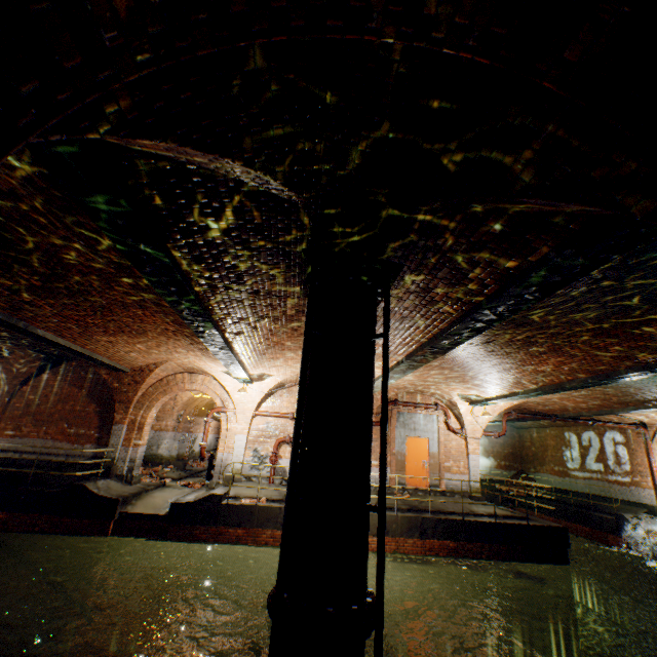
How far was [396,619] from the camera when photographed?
10.8 metres

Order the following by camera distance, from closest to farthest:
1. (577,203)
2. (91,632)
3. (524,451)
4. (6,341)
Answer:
(577,203), (91,632), (6,341), (524,451)

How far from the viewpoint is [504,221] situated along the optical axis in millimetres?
3475

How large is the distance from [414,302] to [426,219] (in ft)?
6.79

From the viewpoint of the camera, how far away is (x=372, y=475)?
1427cm

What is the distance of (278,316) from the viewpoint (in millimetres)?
7098

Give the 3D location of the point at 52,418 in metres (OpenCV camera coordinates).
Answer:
(-11.45, 3.73, 13.65)

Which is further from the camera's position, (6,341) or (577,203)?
(6,341)

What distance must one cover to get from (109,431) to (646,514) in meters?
24.3

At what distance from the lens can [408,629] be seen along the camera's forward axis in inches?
425

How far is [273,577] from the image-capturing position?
35.6ft

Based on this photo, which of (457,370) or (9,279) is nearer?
(9,279)

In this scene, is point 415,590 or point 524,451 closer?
point 415,590

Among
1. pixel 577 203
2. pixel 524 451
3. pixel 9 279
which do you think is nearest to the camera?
pixel 577 203

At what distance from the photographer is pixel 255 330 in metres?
7.76

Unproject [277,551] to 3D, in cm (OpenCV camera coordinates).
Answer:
(-164, 719, 1058)

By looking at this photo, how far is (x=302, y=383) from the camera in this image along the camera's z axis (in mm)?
4148

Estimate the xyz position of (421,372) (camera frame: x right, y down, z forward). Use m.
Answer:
(2.98, 1.40, 10.52)

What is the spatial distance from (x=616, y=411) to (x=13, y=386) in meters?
24.5

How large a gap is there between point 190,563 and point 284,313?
9523 millimetres

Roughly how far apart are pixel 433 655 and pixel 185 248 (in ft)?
46.8

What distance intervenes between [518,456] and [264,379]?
72.6 feet

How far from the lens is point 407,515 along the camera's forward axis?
38.7 feet
